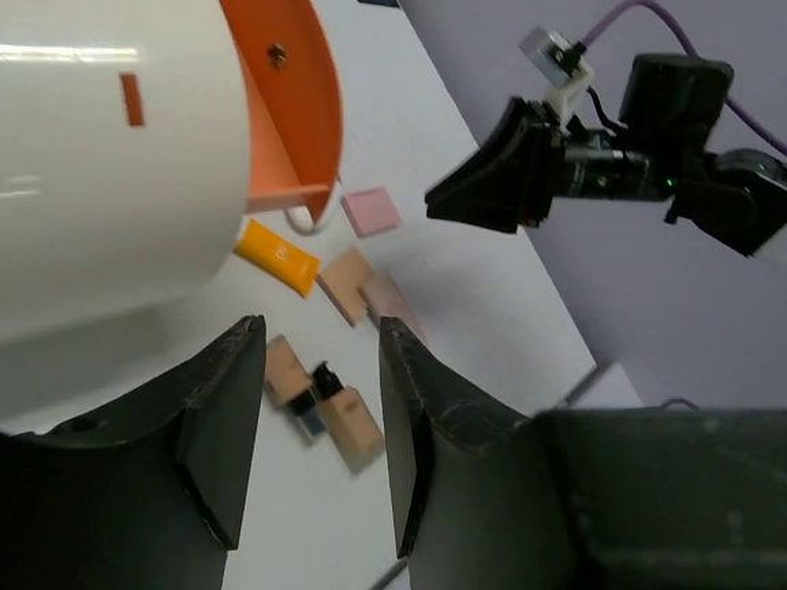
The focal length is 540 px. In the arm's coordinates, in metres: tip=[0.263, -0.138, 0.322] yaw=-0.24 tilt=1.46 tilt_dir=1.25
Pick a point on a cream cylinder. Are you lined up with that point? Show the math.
Cream cylinder: at (59, 213)
Spot straight below the gripper: (73, 480)
Error right in the picture ≈ -0.067 m
Error up in the picture ≈ 0.068 m
Picture right, in the arm's axes = (cos(yaw), sin(yaw)) = (cos(-0.24), sin(-0.24)) = (0.971, -0.238)
Picture up, in the arm's axes = (-sin(yaw), cos(yaw)) = (0.238, 0.971)
Move = error right · picture right + error up · picture up = -0.067 · (0.971, -0.238) + 0.068 · (0.238, 0.971) = (-0.049, 0.082) m
Target = tip + move = (0.263, -0.138) + (-0.049, 0.082) = (0.214, -0.056) m
Distance to move = √((-0.049)² + 0.082²) = 0.096 m
Lined up (within 0.02 m)? 0.096 ≥ 0.02, so no
